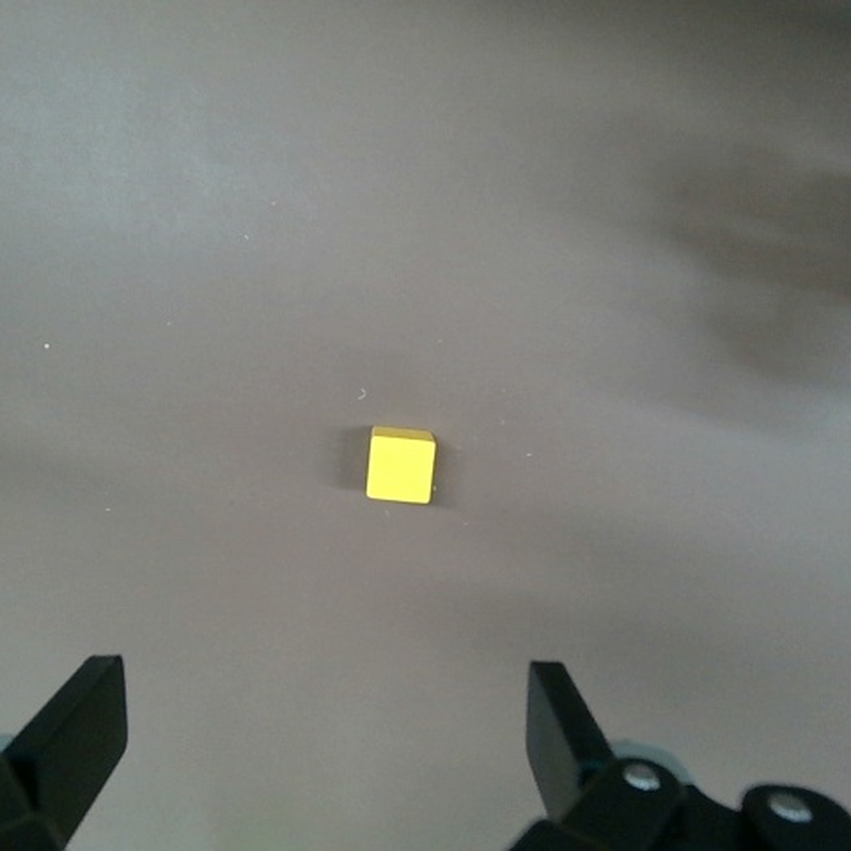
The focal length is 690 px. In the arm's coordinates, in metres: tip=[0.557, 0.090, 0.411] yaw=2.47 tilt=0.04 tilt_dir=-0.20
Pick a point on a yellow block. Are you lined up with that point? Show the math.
Yellow block: pixel (403, 452)
Going straight down, the gripper lands at: (377, 441)
Error right in the image: about 0.020 m
Error up in the image: about -0.009 m
Image right, in the arm's axes = (cos(yaw), sin(yaw)) = (cos(2.47), sin(2.47)) = (-0.783, 0.622)
Image up, in the arm's axes = (-sin(yaw), cos(yaw)) = (-0.622, -0.783)
Move = error right * image right + error up * image up = 0.020 * (-0.783, 0.622) + (-0.009) * (-0.622, -0.783) = (-0.010, 0.019) m
Target = tip + move = (0.557, 0.090) + (-0.010, 0.019) = (0.547, 0.109) m
Length of the move = sqrt((-0.010)^2 + 0.019^2) = 0.021 m
Lined up (within 0.02 m)? 0.021 >= 0.02, so no
